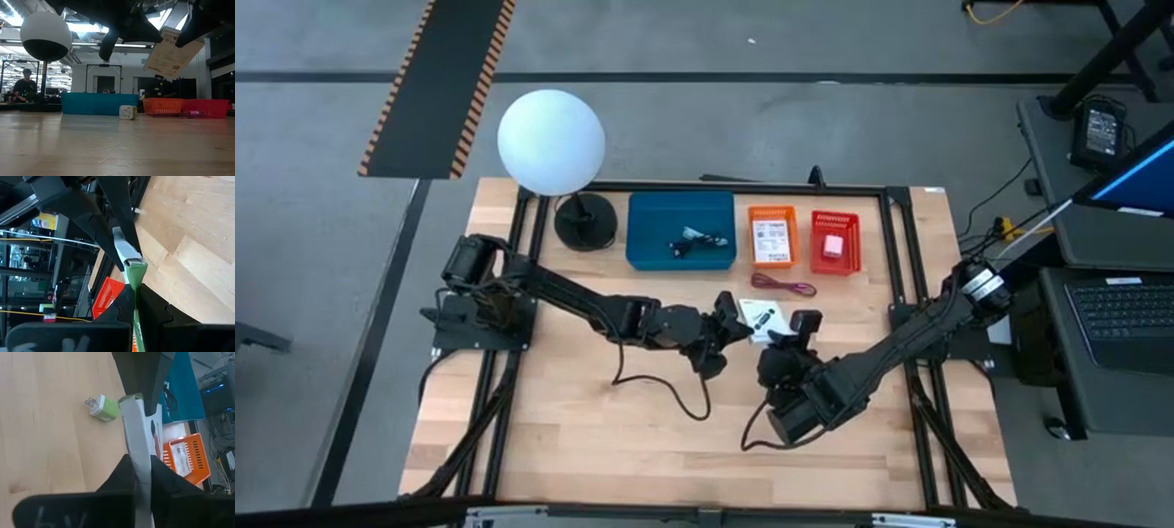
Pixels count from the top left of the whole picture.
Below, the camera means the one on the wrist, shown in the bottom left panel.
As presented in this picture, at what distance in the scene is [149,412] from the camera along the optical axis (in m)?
0.102

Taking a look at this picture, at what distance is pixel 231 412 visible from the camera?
9.079ft

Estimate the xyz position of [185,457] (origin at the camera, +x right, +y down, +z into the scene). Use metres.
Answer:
(0.179, 0.046, 0.411)

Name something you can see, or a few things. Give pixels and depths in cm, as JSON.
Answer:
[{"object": "small green-white plug", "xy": [100, 407], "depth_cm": 25.7}]

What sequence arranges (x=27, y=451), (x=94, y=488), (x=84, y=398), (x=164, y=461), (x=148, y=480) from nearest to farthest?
(x=148, y=480) < (x=27, y=451) < (x=94, y=488) < (x=84, y=398) < (x=164, y=461)

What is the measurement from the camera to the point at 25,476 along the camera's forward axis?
0.204 metres

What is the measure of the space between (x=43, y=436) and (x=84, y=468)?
0.249 feet

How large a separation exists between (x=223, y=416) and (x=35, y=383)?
11.516 ft

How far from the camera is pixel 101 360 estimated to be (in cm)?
32.1

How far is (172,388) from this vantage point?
1.564 feet

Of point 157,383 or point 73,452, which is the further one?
point 73,452

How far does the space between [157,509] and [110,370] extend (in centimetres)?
32.2

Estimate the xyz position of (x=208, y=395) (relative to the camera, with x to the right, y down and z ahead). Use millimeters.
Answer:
(1603, -786, 2695)

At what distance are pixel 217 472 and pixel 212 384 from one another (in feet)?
5.114

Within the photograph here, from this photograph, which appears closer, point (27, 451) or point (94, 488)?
point (27, 451)

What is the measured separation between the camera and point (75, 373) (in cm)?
27.8

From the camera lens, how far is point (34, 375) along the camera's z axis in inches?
9.26

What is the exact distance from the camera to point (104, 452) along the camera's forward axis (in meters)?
0.283
